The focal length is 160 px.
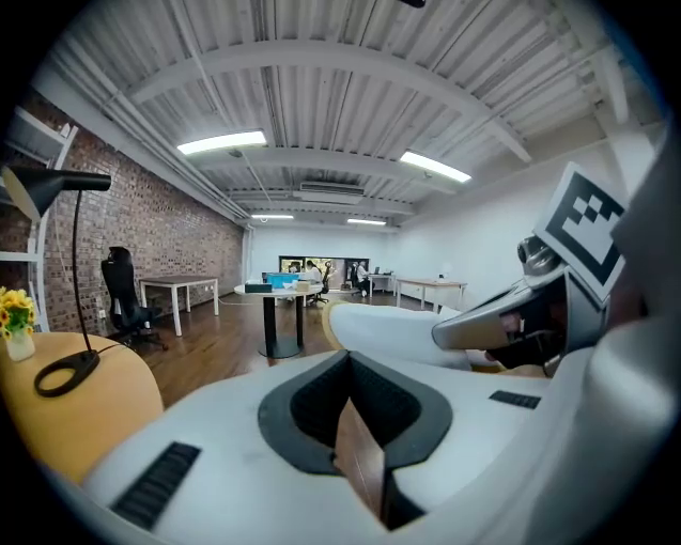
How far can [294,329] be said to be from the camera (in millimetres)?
2512

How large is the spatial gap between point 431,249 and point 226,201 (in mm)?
5749

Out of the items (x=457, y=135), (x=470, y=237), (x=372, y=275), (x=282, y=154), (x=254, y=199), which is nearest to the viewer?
(x=457, y=135)

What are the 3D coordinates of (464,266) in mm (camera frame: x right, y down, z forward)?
(2719, -114, 3018)

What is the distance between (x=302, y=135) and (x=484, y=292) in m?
4.358

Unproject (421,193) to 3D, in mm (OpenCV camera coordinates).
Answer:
(2283, -2210, 3967)

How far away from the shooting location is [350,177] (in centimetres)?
348.9

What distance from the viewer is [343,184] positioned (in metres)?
3.457

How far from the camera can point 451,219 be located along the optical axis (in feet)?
10.867

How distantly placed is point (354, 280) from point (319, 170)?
12.861ft

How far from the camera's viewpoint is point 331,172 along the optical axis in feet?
10.754

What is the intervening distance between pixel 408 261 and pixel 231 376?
5.293 meters

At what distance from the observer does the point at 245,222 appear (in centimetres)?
509.4

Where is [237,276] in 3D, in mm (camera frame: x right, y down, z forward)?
(-3838, 158, 5479)

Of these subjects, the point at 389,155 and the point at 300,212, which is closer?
the point at 389,155

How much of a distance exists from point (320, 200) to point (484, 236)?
387.3 cm

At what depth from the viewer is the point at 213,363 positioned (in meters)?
1.304

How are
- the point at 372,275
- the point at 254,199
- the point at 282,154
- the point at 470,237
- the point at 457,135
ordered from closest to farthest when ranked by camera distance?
the point at 457,135, the point at 282,154, the point at 470,237, the point at 254,199, the point at 372,275

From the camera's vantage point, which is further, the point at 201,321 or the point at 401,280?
the point at 401,280

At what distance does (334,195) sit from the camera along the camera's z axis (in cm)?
363.6

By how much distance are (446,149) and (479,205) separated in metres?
1.333

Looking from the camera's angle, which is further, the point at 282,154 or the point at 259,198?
the point at 259,198

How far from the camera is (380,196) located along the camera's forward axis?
4.388 metres
